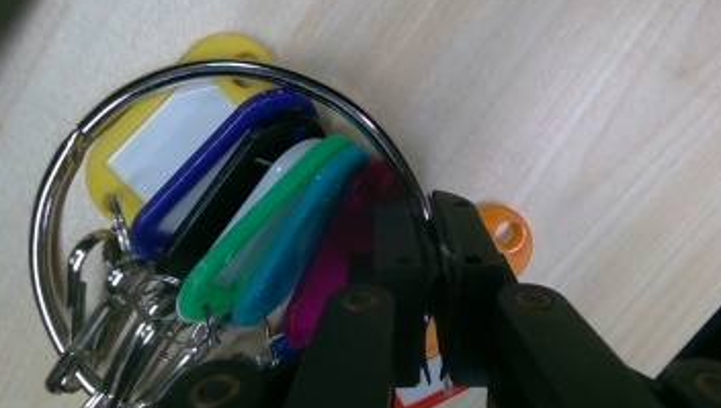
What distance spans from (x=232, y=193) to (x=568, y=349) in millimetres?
59

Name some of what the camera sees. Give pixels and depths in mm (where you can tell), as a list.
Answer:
- blue tag (209, 165): 80 mm
- yellow tag (164, 140): 96 mm
- large metal key ring (56, 191)
- orange tag (509, 234): 118 mm
- green tag (263, 210): 76 mm

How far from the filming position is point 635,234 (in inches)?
4.93

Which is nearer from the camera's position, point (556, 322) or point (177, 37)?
point (556, 322)

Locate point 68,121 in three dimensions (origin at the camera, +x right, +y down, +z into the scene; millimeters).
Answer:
(-59, -17, 92)

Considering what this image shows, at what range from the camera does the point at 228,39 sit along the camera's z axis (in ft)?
0.301

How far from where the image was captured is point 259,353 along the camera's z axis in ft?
0.310

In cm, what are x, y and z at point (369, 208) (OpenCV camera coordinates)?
(0.2, 0.1, 8.7)

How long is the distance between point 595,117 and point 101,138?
115 mm

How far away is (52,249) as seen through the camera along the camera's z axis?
10.1cm

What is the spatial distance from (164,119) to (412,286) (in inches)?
2.46

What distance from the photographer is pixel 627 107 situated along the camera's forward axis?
0.366 feet

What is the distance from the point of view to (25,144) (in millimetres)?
93

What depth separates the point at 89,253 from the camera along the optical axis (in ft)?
0.311

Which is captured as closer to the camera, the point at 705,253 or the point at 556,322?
the point at 556,322

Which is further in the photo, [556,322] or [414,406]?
[414,406]

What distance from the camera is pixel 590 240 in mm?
124

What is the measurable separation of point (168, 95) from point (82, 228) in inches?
1.41
